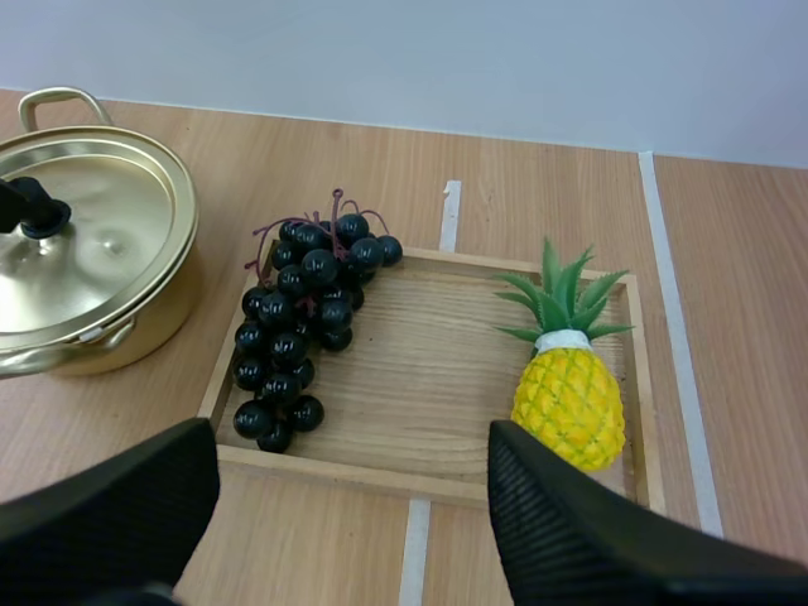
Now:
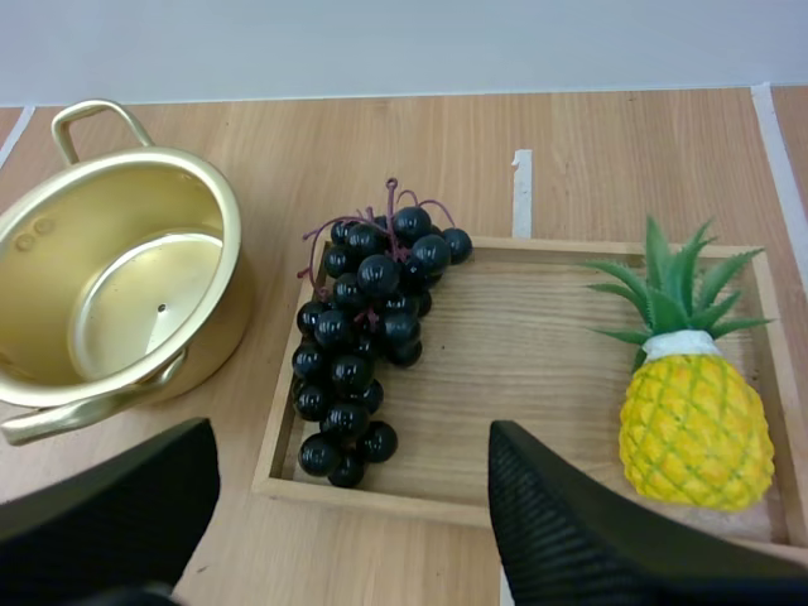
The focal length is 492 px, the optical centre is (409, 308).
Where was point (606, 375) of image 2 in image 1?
[507, 370]
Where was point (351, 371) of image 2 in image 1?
[288, 347]
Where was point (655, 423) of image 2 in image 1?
[538, 400]
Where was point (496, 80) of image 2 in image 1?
[436, 120]
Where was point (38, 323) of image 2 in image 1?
out of view
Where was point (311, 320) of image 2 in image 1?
[255, 303]
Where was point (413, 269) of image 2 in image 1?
[350, 266]
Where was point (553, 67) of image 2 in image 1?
[484, 115]
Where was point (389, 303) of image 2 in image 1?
[326, 294]
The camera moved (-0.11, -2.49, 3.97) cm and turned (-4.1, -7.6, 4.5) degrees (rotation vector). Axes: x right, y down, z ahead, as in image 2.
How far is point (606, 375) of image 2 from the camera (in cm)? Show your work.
Match in image 1: (507, 370)
Lens distortion: small
Corrected for the turn = (507, 370) rotated by (4.1, 7.6, -4.5) degrees = (580, 325)
Parallax in y = 325 - 375 = -50 px
Pixels from centre = 325 - 308 = 17 px
Depth = (focal length * move down - pixels from centre * move ahead) / parallax = (492 * (-2.49) - 17 * 3.97) / (-50) = (-1225.08 - 67.49) / (-50) = -1292.57 / (-50) = 25.9 cm
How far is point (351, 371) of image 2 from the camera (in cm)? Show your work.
Match in image 1: (288, 347)
Lens distortion: small
Corrected for the turn = (288, 347) rotated by (4.1, 7.6, -4.5) degrees = (358, 318)
Parallax in y = 318 - 371 = -53 px
Pixels from centre = 318 - 308 = 10 px
Depth = (focal length * move down - pixels from centre * move ahead) / parallax = (492 * (-2.49) - 10 * 3.97) / (-53) = (-1225.08 - 39.7) / (-53) = -1264.78 / (-53) = 23.9 cm
